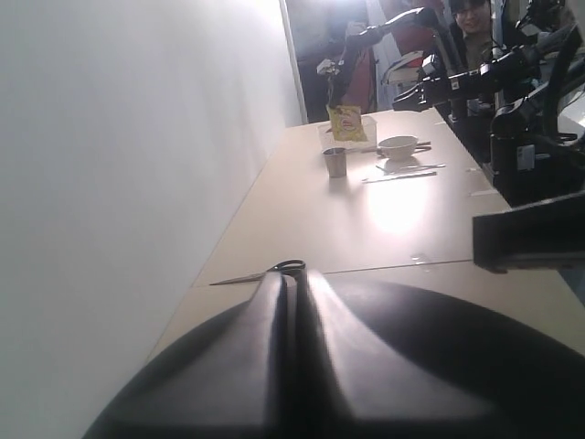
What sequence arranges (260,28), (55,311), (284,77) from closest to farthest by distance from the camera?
(55,311) → (260,28) → (284,77)

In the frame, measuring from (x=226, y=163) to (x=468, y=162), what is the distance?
2.012 ft

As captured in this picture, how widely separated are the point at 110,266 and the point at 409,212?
24.54 inches

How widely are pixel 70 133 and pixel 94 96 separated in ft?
0.25

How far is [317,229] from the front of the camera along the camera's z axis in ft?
3.27

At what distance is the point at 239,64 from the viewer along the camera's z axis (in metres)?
1.24

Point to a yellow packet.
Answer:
(345, 121)

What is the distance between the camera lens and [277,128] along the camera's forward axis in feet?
5.24

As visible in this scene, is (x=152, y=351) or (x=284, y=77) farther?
(x=284, y=77)

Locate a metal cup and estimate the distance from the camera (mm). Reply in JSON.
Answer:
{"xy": [335, 163], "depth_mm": 1282}

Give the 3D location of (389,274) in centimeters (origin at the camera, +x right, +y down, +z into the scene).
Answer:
(17.1, 13.0, 78.0)

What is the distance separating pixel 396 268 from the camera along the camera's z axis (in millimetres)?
790

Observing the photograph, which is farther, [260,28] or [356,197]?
[260,28]

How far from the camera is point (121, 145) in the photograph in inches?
26.30

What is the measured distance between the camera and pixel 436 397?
0.06 metres

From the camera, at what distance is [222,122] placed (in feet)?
3.54

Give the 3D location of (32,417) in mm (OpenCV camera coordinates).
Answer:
(-280, 236, 491)

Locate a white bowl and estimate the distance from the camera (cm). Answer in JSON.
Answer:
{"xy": [397, 145], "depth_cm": 138.1}

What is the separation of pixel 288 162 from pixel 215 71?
483mm

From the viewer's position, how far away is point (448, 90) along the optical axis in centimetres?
109.6
